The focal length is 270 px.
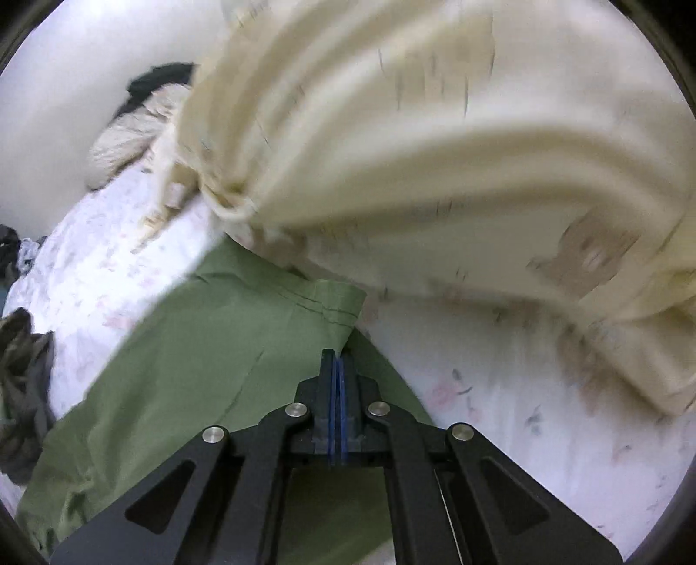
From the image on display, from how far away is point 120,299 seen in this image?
239 millimetres

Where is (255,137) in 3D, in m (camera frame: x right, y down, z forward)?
(-0.053, -0.098, 0.146)

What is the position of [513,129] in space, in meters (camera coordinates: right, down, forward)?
(0.060, -0.054, 0.065)

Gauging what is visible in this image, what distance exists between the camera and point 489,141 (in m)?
0.072

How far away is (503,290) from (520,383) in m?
0.064

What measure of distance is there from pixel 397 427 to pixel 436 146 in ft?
0.310

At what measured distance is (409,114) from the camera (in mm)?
83

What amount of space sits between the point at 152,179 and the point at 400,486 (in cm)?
73.2

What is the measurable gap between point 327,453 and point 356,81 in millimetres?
135

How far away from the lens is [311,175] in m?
0.122

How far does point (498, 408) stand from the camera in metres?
0.130

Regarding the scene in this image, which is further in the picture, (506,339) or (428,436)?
(506,339)

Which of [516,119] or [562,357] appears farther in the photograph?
[562,357]

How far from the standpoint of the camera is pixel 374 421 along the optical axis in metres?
0.070

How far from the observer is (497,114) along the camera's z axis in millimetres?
65

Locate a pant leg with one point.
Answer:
[244, 343]

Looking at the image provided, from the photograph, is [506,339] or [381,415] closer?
[381,415]

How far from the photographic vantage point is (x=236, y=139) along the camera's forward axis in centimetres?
15.8
